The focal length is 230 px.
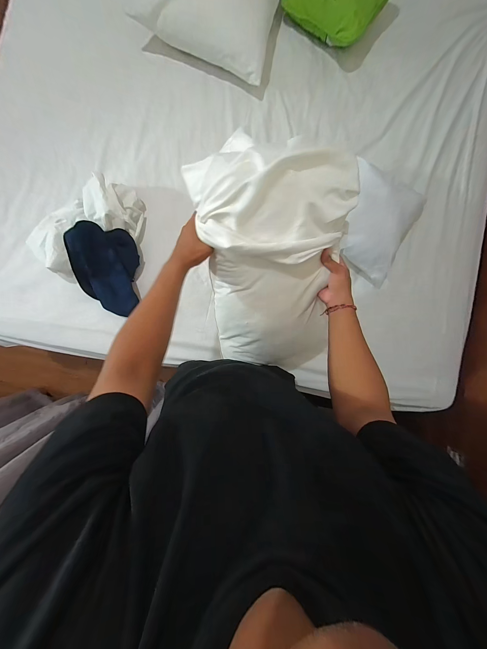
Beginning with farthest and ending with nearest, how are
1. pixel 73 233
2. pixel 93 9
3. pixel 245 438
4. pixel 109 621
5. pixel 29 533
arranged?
1. pixel 93 9
2. pixel 73 233
3. pixel 245 438
4. pixel 29 533
5. pixel 109 621

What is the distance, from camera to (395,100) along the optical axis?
0.919m

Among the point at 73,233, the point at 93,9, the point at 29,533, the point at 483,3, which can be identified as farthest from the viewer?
the point at 483,3

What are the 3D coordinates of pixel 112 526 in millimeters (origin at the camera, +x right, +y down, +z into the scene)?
(-94, 146, 164)

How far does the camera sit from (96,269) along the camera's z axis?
0.795 metres

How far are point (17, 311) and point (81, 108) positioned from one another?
2.689ft

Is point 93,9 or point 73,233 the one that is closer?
point 73,233

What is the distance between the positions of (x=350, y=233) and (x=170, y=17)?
39.54 inches

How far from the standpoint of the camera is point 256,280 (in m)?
0.518

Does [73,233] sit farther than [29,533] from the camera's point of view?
Yes

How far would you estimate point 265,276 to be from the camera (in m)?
0.514

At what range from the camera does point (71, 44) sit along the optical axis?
83.6 cm

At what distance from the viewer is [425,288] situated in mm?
952

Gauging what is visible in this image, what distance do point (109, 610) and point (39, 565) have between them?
0.052m

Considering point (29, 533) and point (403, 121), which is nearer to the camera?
point (29, 533)

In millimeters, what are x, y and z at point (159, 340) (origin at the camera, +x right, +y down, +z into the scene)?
(-157, 29, 427)

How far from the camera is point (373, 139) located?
0.931 m

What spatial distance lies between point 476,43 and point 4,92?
6.102 ft

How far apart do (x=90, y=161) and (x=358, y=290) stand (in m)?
1.188

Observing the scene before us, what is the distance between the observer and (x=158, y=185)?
2.922ft

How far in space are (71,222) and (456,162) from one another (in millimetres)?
1487

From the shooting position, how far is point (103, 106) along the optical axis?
2.887 ft

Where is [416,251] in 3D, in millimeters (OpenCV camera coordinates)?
(721, -306, 948)
